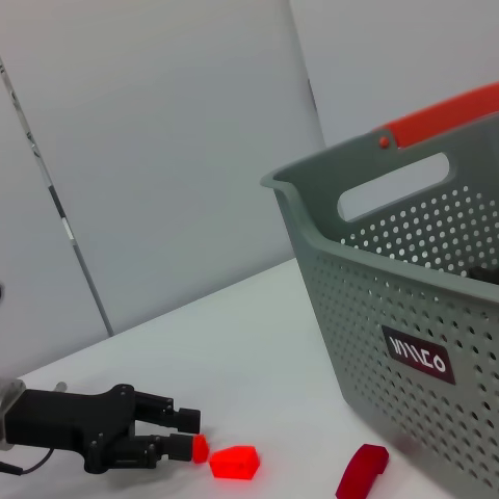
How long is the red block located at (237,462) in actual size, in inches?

It measures roughly 1.5 in.

